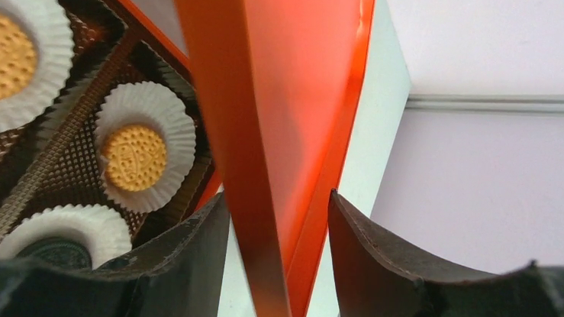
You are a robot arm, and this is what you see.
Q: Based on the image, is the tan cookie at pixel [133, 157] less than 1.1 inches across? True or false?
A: False.
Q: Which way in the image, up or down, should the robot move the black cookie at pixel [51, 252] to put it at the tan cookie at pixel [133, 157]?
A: Up.
